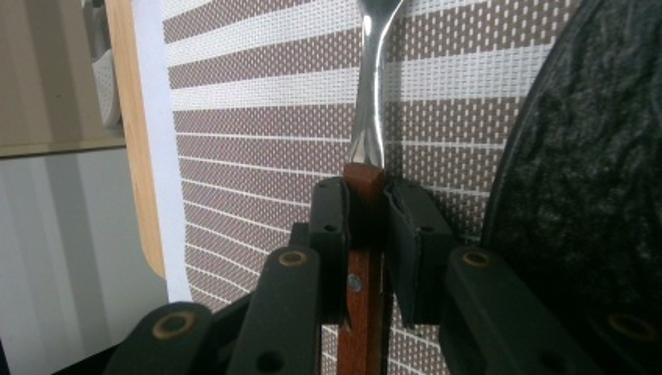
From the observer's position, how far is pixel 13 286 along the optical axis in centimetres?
91.2

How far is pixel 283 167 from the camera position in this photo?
13.6 cm

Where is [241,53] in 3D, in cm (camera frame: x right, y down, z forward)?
(-3.7, -5.5, 14.0)

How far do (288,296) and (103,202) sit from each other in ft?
3.984

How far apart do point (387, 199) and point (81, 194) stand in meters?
1.190

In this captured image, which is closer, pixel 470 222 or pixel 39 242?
pixel 470 222

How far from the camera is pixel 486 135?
86mm

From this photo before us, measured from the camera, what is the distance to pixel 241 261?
16.9cm

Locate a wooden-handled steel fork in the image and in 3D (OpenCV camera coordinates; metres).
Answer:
[364,235], at (0.009, 0.013, 0.091)

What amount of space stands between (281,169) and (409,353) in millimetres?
81

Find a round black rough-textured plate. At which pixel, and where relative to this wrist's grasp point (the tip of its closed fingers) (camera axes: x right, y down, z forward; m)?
(576,180), offset (0.033, -0.009, -0.055)

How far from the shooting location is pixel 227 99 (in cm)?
15.2

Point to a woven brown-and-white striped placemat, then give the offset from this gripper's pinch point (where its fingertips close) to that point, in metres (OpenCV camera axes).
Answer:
[258, 117], offset (-0.040, -0.036, 0.026)

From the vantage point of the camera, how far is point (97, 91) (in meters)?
1.036

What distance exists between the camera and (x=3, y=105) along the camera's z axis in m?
0.882

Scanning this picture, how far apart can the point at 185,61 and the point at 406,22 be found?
0.122 m

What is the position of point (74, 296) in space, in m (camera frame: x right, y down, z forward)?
(-0.775, 0.326, 1.011)

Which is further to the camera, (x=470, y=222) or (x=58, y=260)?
(x=58, y=260)

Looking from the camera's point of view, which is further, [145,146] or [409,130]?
[145,146]

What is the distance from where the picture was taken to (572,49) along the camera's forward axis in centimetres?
5.5
